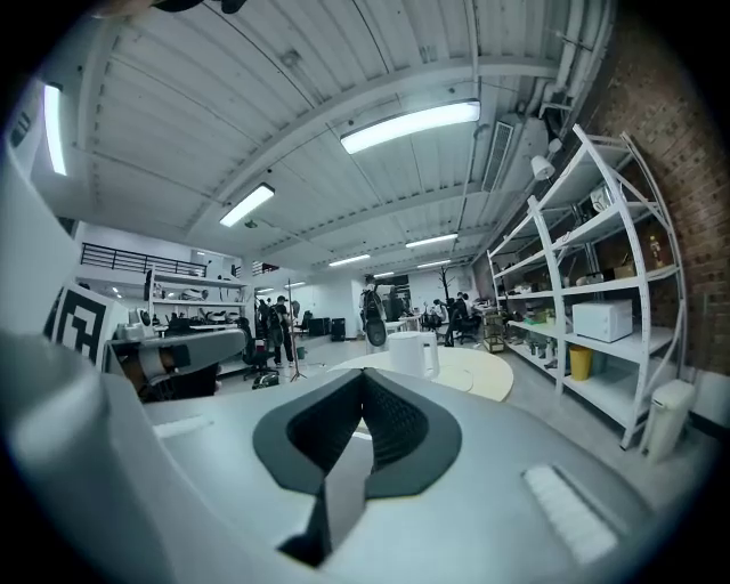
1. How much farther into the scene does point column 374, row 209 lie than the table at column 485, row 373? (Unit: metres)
2.27 meters.
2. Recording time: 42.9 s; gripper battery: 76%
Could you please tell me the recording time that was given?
42.9 s
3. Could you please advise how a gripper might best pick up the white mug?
Grip it gently by the handle or around its sides, keeping it upright in case there is something inside.
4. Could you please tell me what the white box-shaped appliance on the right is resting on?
A white metal shelf.
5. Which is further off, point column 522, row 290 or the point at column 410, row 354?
Point column 522, row 290.
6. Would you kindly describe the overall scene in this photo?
This is a wide fisheye view of a large indoor workspace with a pale ribbed ceiling and long bright lights. Dark gripper fingers are in the foreground, with a pale round-edged table just beyond them and tall white shelves against a brick wall on the right. Several people and various pieces of equipment can be seen in the background.
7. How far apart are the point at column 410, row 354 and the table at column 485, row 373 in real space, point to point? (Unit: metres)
0.39 meters.
